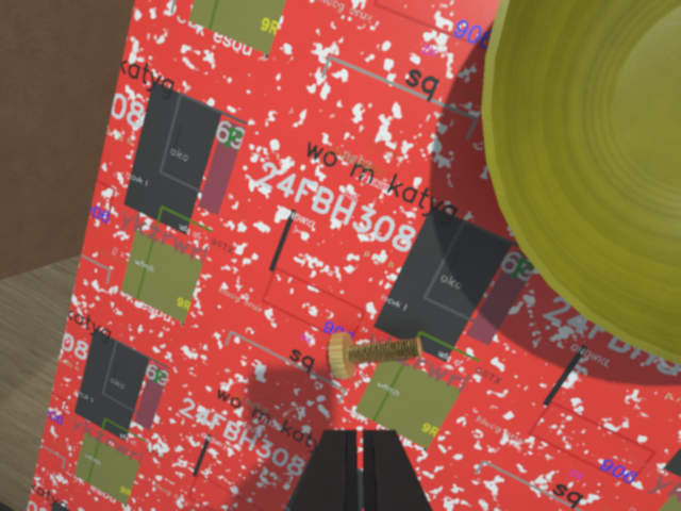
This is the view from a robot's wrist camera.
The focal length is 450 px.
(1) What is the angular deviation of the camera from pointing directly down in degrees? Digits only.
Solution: 20
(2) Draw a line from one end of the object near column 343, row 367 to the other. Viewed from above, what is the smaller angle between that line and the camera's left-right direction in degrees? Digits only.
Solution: 13
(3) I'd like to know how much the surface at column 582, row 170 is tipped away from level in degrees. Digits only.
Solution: 34
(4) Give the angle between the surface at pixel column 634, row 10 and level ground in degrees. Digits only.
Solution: 11
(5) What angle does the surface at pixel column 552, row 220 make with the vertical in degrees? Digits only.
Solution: 36
